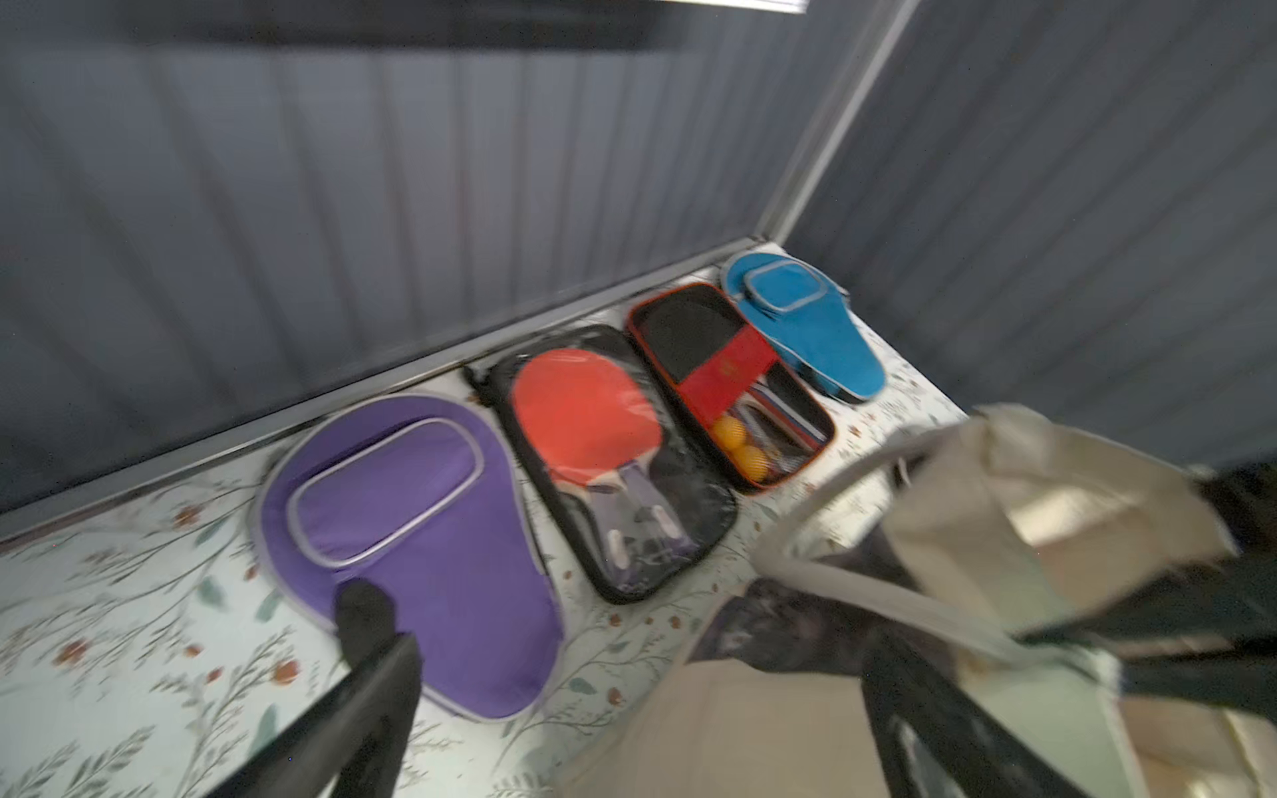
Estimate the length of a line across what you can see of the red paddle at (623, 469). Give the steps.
True size ≈ 23.0 cm
Edge pixels: (541, 354), (673, 539)
Apparent size = √((673 - 541)² + (539 - 354)²) = 227 px
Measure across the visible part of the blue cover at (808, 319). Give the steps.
True size ≈ 27.5 cm
Edge pixels: (748, 253), (874, 393)
Apparent size = √((874 - 748)² + (393 - 253)²) = 188 px
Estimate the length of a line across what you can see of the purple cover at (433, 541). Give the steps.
True size ≈ 26.7 cm
Edge pixels: (298, 446), (562, 632)
Apparent size = √((562 - 298)² + (632 - 446)²) = 323 px
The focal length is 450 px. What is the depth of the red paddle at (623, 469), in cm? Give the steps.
Depth = focal length · true size / apparent size = 450 · 23.0 / 227 = 45.6 cm
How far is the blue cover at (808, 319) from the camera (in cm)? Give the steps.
Depth = focal length · true size / apparent size = 450 · 27.5 / 188 = 65.8 cm
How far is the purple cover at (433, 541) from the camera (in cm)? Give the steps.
Depth = focal length · true size / apparent size = 450 · 26.7 / 323 = 37.2 cm
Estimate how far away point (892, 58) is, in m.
0.63
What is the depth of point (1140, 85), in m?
0.47
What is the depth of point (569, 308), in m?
0.59
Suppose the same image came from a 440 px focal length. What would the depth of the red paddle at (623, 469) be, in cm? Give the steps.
Depth = focal length · true size / apparent size = 440 · 23.0 / 227 = 44.6 cm
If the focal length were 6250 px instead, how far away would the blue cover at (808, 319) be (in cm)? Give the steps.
Depth = focal length · true size / apparent size = 6250 · 27.5 / 188 = 914.2 cm
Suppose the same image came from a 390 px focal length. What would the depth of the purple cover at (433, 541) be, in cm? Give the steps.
Depth = focal length · true size / apparent size = 390 · 26.7 / 323 = 32.2 cm
